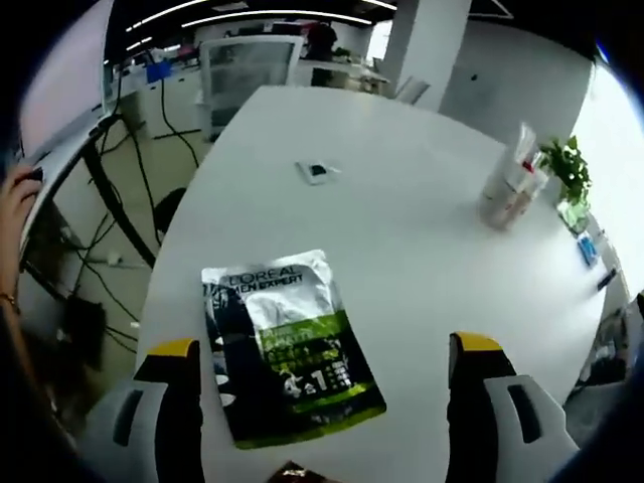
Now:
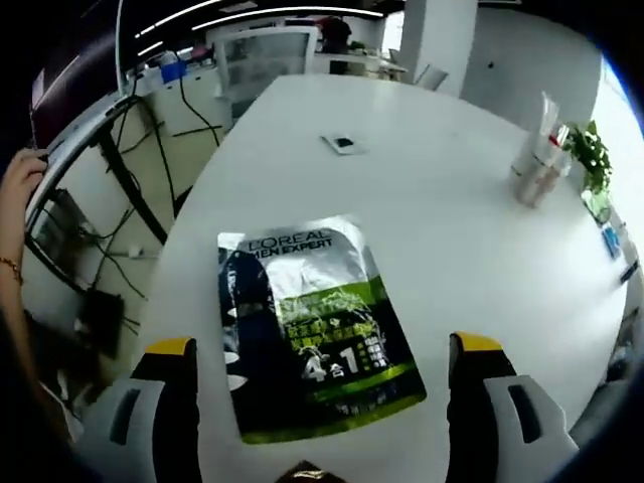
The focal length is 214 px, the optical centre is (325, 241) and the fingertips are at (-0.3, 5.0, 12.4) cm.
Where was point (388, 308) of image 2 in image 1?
[351, 336]
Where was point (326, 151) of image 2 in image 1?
[299, 180]
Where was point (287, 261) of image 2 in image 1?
[263, 295]
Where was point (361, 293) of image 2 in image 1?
[328, 324]
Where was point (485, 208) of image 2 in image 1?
[452, 236]
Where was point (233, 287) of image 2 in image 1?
[218, 318]
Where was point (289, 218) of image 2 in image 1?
[263, 254]
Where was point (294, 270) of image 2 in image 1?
[270, 304]
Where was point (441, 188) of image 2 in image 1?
[409, 217]
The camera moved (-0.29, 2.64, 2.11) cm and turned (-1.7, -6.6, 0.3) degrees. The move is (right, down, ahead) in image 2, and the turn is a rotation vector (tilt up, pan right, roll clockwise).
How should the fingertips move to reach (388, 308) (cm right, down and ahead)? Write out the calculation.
Same point in image 1: (351, 336)
Lens distortion: too large to triangulate
Depth ≈ 13.8 cm
Right of the camera ≈ 4.4 cm
Down from the camera ≈ 4.6 cm
From the fingertips = (right, down, depth) − fingertips = (4.4, 4.6, 13.8) − (-0.3, 5.0, 12.4) = (4.7, -0.4, 1.4) cm
Between the fingers? maybe
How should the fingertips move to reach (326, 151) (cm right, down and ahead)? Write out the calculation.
Same point in image 1: (299, 180)
Lens distortion: too large to triangulate
Depth ≈ 26.3 cm
Right of the camera ≈ 0.1 cm
Down from the camera ≈ -11.8 cm
From the fingertips = (right, down, depth) − fingertips = (0.1, -11.8, 26.3) − (-0.3, 5.0, 12.4) = (0.4, -16.8, 13.9) cm
Between the fingers? no
